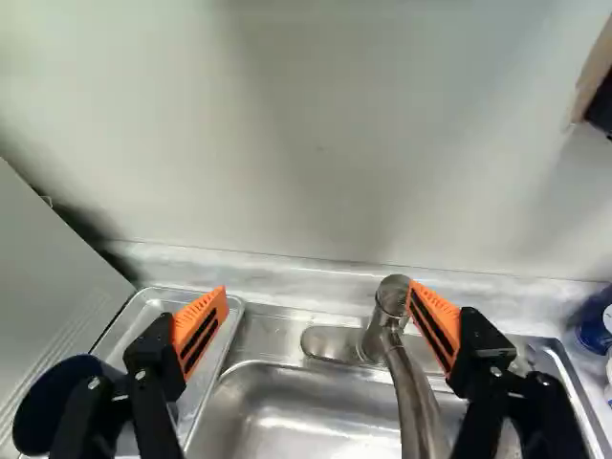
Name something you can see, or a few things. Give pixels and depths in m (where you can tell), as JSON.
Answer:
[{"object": "cup", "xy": [48, 406]}, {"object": "faucet", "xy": [413, 392], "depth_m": 0.184}, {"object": "tray", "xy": [158, 297], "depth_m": 0.471}]

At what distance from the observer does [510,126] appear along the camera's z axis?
0.222 meters

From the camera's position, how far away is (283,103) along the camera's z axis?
237 mm

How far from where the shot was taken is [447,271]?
0.382m

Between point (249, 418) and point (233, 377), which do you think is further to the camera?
point (249, 418)

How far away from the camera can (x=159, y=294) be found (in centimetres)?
47.0

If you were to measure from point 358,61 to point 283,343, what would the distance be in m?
0.410

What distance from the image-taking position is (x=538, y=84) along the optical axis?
0.640 ft

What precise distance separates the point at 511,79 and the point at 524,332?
0.414 meters

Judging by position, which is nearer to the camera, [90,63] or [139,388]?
[139,388]

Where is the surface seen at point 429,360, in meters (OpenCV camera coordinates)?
(0.185, 0.198, 0.366)

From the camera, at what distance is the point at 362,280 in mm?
395

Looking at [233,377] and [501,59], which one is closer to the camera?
[501,59]

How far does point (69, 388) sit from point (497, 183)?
21.21 inches

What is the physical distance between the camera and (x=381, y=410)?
442mm

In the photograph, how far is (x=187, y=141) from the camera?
284mm

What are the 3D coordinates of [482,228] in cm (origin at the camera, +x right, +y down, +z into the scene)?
(23.1, -1.4, 31.4)
